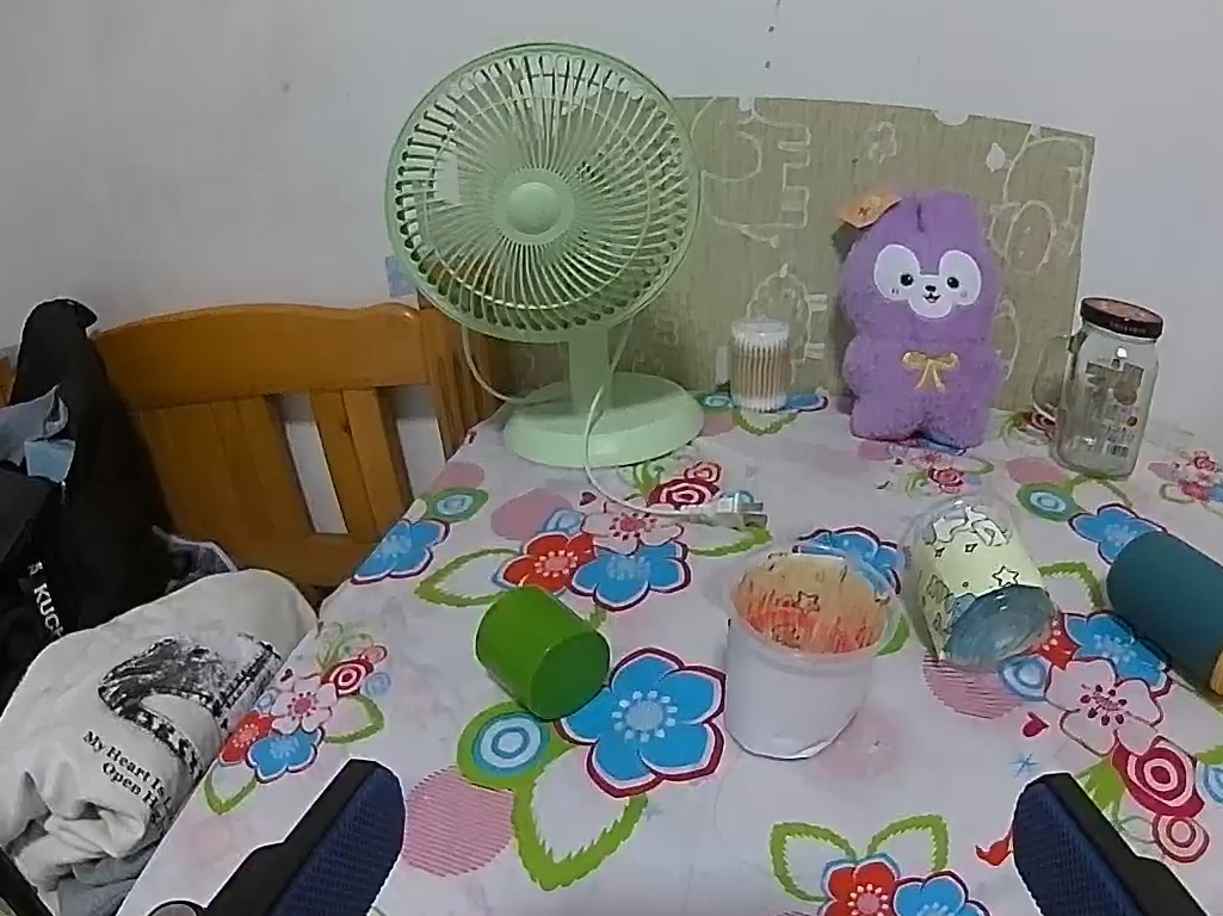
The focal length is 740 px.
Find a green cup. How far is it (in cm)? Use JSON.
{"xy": [538, 651], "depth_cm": 32.7}
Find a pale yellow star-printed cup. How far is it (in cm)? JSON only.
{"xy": [971, 594], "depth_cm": 34.2}
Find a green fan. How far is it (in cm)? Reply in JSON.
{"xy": [544, 228], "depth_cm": 43.1}
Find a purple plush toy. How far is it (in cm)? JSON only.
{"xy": [920, 323], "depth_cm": 55.6}
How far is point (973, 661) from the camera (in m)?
0.367
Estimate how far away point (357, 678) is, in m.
0.372
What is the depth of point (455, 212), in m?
0.434
